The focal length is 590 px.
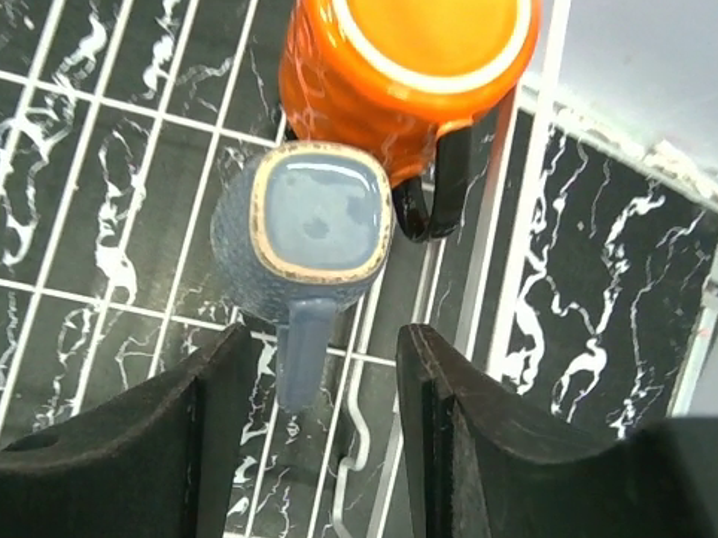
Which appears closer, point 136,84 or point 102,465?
point 102,465

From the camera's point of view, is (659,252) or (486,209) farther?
(659,252)

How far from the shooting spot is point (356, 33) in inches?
7.28

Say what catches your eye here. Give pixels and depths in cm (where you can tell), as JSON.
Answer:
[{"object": "orange cup", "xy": [414, 17], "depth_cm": 19.1}, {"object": "white wire dish rack", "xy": [30, 72]}, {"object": "grey-blue cup", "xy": [313, 224], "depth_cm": 17.2}]

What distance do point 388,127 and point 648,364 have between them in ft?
0.782

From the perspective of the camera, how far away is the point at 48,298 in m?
0.278

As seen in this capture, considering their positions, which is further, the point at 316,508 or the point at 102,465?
the point at 316,508

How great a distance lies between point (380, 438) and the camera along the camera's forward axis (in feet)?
1.003

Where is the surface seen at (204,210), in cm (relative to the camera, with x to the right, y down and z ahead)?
(-7.8, -3.0, 29.8)

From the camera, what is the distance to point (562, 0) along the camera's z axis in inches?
7.47

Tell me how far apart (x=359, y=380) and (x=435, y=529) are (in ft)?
0.655

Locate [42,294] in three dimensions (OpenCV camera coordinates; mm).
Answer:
(-151, 12, 277)

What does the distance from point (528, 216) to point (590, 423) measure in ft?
0.665

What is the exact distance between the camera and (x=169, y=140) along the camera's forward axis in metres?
0.297

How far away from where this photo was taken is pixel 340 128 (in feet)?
0.724

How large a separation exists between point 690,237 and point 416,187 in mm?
204

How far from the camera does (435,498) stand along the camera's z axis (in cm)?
10.6

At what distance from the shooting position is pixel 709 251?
36.2cm
